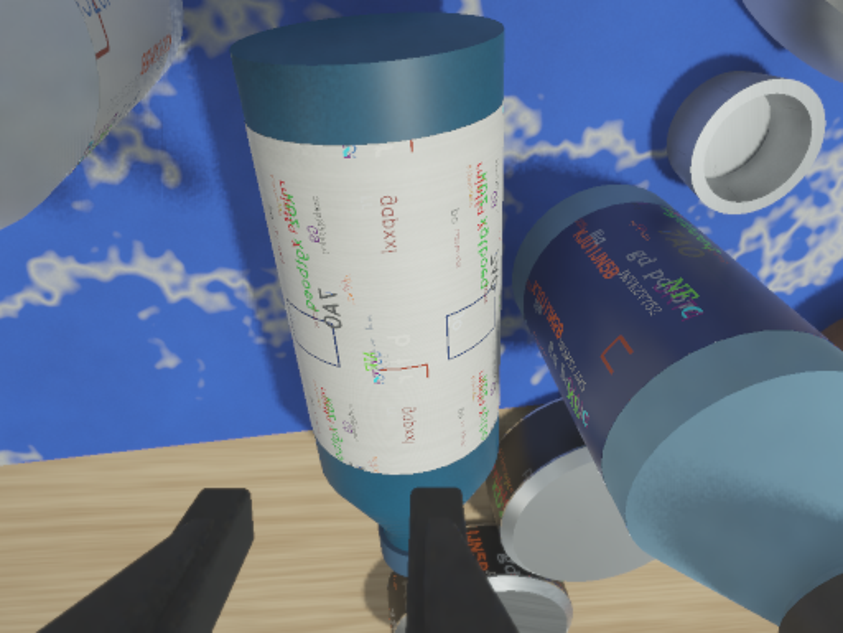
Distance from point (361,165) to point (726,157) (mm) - 135 millimeters
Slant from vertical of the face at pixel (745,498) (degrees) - 33°
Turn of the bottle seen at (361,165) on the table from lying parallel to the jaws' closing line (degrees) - 87°
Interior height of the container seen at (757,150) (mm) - 17 millimeters
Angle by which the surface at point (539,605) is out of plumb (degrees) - 90°
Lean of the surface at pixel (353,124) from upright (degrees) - 80°
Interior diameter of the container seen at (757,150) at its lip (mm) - 32 millimeters
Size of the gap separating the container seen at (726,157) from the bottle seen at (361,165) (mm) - 60 millimeters
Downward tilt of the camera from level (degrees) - 56°
